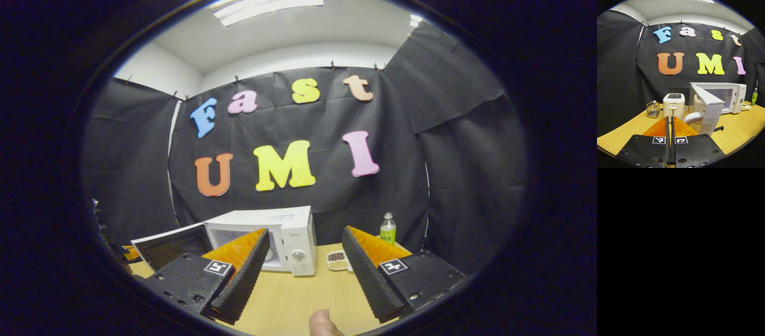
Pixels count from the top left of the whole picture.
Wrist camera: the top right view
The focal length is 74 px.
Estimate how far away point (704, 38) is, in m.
0.77
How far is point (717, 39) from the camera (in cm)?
73.9
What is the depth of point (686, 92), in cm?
81.0
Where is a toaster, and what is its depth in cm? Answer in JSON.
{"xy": [673, 105], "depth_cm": 38.0}
